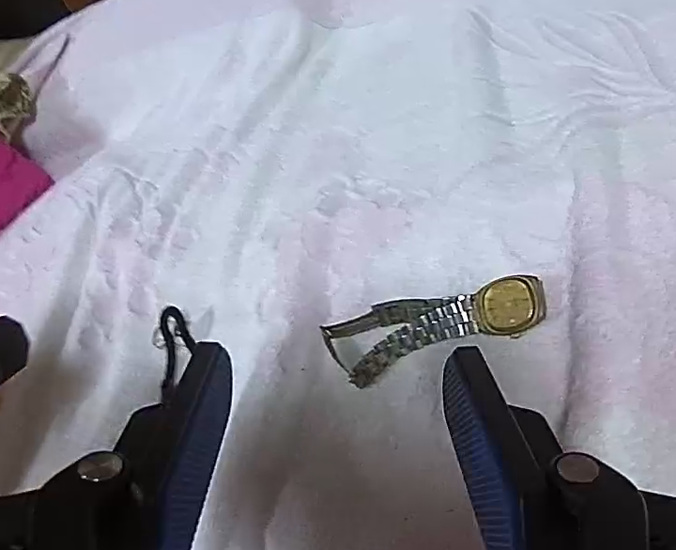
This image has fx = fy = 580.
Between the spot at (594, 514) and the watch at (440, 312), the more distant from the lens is the watch at (440, 312).
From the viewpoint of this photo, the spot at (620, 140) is 0.263 metres away.
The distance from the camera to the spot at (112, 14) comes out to 0.635 metres.
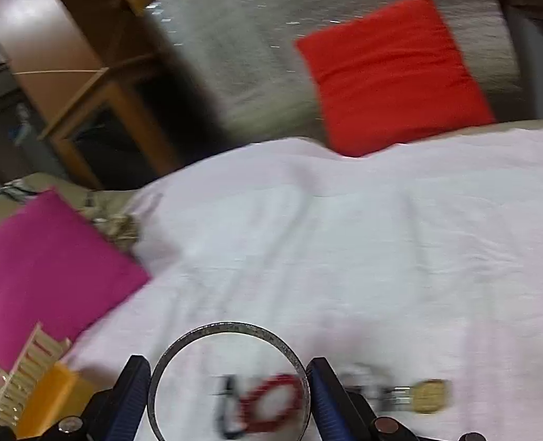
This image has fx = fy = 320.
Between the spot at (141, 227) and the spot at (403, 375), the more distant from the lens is the spot at (141, 227).
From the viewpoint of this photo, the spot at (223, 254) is 0.502 metres away.
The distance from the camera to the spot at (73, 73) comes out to 0.789 metres.
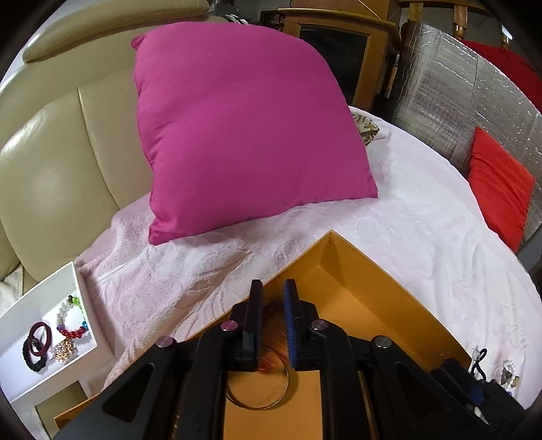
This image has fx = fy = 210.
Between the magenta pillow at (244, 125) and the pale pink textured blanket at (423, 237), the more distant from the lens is the pale pink textured blanket.
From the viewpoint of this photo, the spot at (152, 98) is 0.173 metres away.
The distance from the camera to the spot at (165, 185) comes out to 0.201 metres.
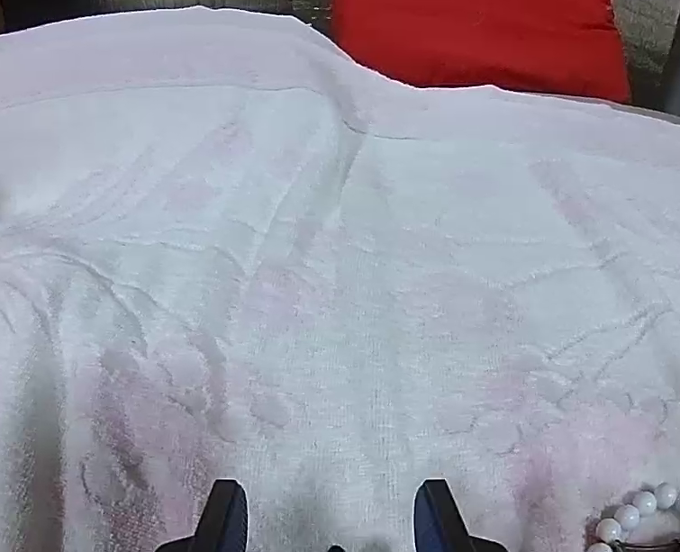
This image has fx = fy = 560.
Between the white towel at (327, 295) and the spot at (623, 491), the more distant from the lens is the white towel at (327, 295).
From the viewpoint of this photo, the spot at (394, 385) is 0.218 metres away.
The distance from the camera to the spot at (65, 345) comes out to 0.225 metres.
